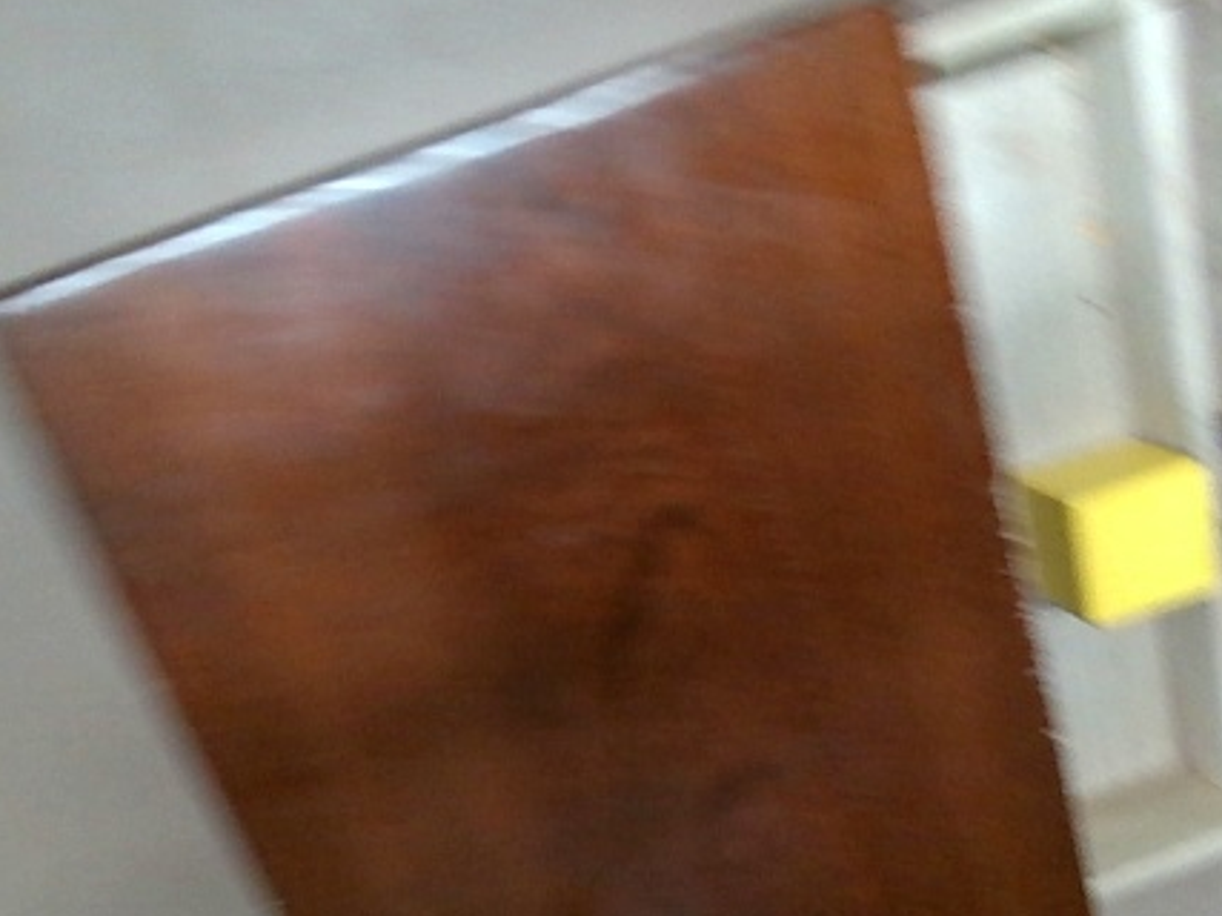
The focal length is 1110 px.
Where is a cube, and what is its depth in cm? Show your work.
Position in the image: (1123, 510)
Edges: (1106, 444), (1140, 615)
Span in pixels = sqrt((1140 - 1106)^2 + (615 - 444)^2) = 174 px
Real span: about 6.6 cm
Depth = focal length * real span / span in pixels = 1110 * 6.6 / 174 = 42.1 cm
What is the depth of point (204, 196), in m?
0.470
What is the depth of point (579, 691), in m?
0.333
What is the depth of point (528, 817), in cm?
34.4
